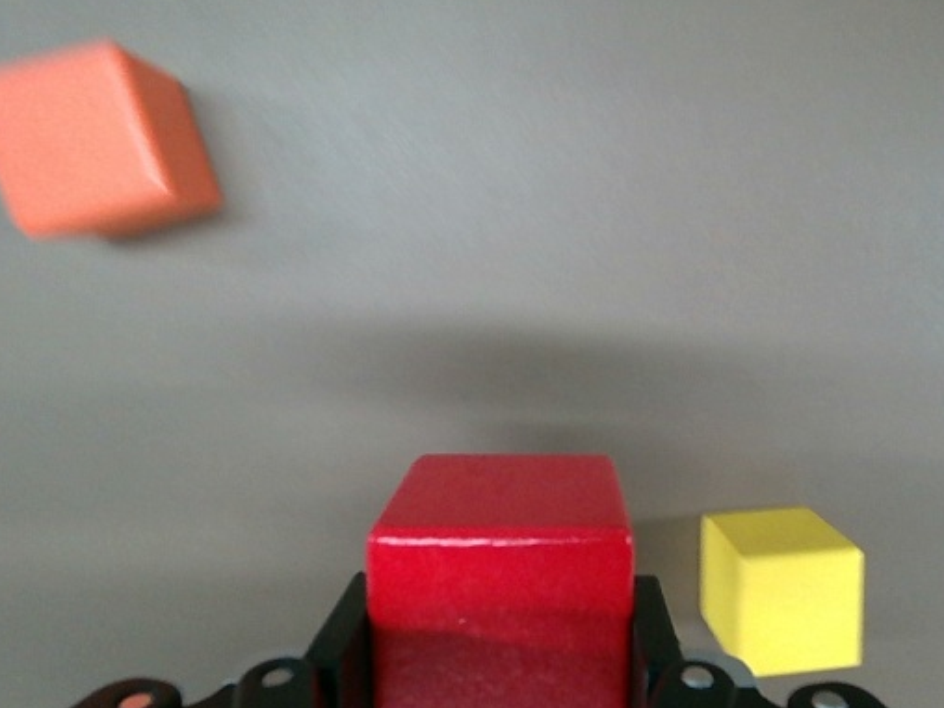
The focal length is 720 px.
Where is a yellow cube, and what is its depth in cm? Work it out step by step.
Pixel: (781, 575)
Endpoints: (782, 510), (782, 673)
Size in pixels = 673 - 510 = 163 px
Real size ~ 6.7 cm
Distance = focal length * real size / size in pixels = 720 * 6.7 / 163 = 29.6 cm
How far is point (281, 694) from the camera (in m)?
0.110
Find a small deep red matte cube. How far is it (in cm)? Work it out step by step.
Pixel: (500, 556)
Endpoints: (368, 611), (630, 611)
Size in pixels = 630 - 368 = 262 px
Real size ~ 5.0 cm
Distance = focal length * real size / size in pixels = 720 * 5.0 / 262 = 13.7 cm
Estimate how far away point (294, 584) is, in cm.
30.3
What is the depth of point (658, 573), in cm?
32.0
